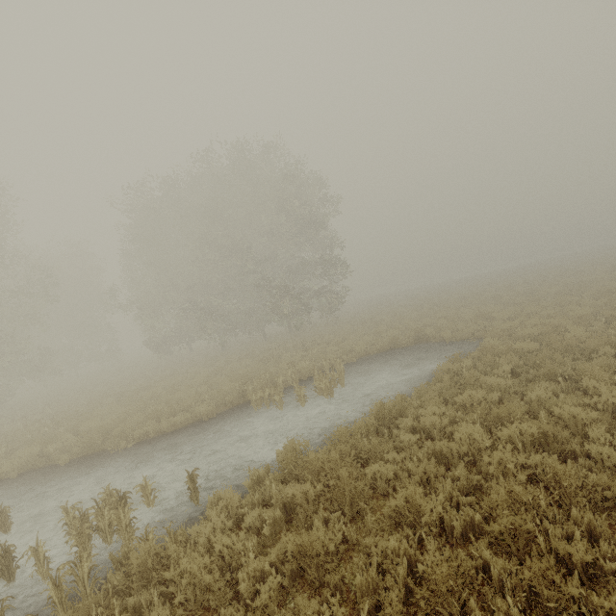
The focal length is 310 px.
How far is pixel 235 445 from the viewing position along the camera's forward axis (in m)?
9.10

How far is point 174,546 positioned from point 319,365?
10.9m

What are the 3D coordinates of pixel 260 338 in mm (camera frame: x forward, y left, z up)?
(31219, 4829, -3073)

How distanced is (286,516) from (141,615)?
2304 millimetres

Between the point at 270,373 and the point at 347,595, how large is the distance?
1055 cm

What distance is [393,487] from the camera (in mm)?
5559

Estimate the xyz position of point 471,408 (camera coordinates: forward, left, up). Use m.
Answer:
(7.18, -3.81, -2.35)

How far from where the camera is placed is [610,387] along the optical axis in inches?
251

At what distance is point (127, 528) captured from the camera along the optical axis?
5.79 m

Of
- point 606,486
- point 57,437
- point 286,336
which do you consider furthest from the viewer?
point 286,336

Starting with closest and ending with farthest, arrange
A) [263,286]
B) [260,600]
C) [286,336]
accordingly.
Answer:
[260,600]
[263,286]
[286,336]

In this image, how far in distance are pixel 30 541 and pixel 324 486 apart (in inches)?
265

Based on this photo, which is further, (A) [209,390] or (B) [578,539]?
(A) [209,390]

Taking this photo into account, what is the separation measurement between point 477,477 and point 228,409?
374 inches

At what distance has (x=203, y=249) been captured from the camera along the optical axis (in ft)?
83.8

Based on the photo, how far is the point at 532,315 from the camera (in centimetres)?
1499

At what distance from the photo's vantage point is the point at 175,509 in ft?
21.6

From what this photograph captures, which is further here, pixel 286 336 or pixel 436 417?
pixel 286 336

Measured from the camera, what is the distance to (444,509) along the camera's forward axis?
441 cm

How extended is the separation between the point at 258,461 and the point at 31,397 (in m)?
30.4

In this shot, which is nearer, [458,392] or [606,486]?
[606,486]
